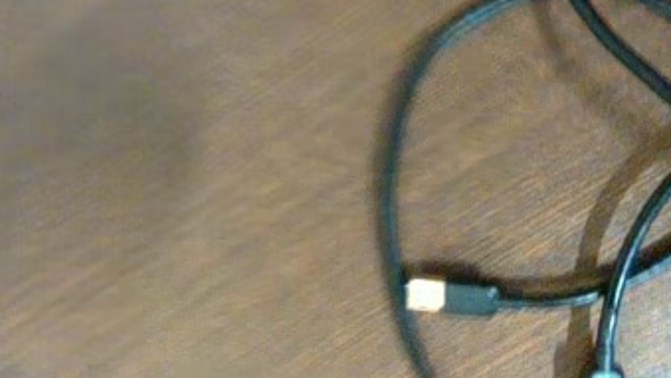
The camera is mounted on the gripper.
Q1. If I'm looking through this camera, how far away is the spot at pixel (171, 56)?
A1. 26 centimetres.

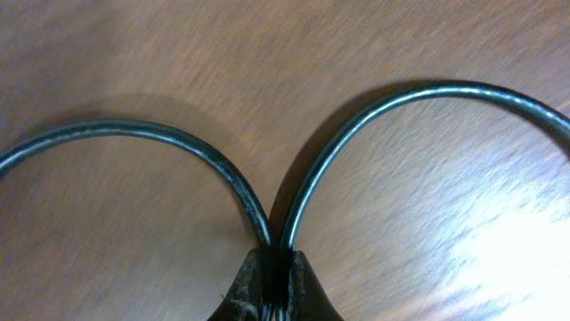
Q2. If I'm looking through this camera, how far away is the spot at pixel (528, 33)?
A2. 10 centimetres.

